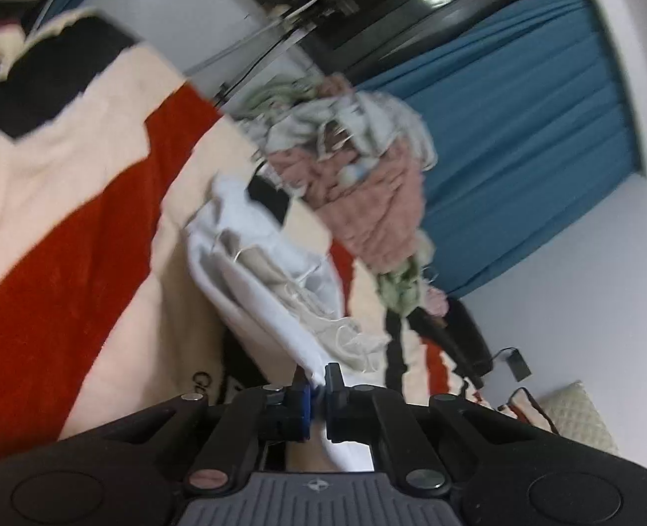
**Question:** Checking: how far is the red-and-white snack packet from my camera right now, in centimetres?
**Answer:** red-and-white snack packet not found

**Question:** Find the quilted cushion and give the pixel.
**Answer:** [578, 413]

